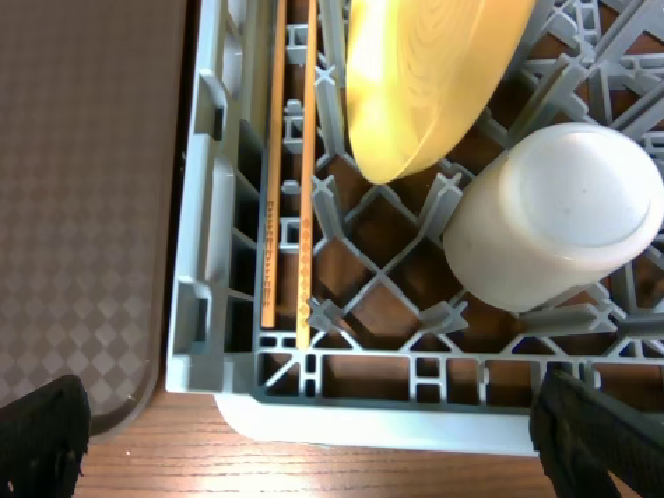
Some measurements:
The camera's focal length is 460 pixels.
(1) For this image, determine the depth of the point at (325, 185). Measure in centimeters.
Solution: 19.3
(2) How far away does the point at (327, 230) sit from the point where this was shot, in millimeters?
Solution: 254
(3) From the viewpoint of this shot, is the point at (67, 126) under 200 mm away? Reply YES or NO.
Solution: NO
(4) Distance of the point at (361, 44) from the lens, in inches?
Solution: 10.4
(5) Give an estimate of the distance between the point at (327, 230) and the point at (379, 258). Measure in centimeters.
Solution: 4.2
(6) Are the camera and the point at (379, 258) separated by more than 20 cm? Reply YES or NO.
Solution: YES
